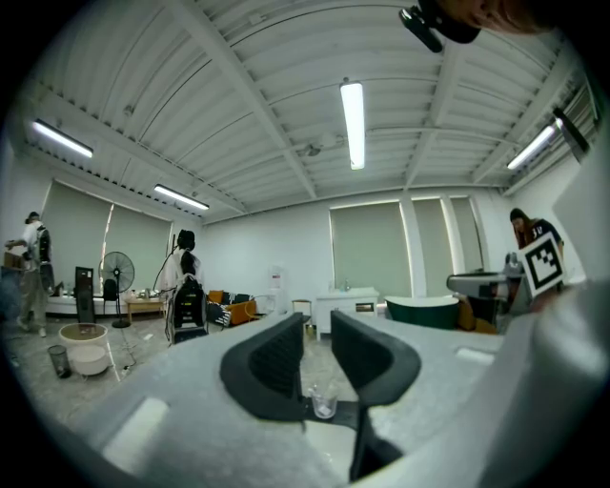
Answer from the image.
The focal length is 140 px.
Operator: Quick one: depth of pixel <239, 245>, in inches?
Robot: about 129.8 in
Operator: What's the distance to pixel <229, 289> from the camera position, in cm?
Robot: about 313.3 cm
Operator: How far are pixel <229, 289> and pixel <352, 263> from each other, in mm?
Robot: about 2911 mm
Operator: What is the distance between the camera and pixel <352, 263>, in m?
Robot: about 2.648 m
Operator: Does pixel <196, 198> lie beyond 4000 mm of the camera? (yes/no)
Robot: no
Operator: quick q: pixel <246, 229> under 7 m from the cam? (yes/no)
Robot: yes
